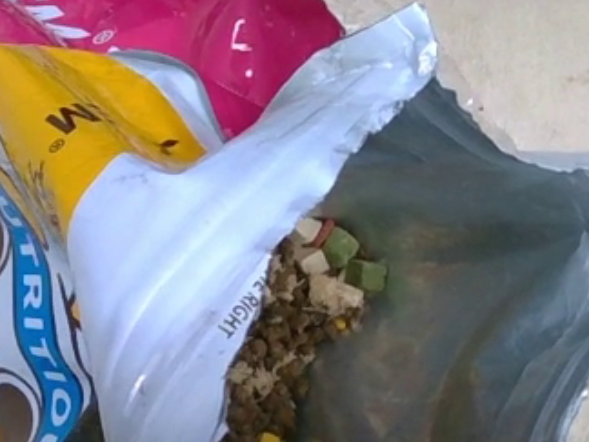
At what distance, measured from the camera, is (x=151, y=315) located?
0.10m

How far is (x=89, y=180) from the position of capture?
0.12m

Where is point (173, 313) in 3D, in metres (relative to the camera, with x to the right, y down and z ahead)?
(-0.016, 0.012, 0.101)

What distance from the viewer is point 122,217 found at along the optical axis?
110mm

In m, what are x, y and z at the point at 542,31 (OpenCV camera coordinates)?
(0.136, -0.105, 0.468)

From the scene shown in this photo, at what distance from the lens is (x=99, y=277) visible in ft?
0.35

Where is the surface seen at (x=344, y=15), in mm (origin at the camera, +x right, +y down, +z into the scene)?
(25, -109, 432)

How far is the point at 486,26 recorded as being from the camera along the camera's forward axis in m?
0.46

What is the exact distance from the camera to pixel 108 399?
100mm

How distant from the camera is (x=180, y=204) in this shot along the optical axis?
0.11 meters

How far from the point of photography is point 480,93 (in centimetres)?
45.8

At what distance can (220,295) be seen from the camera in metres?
0.10
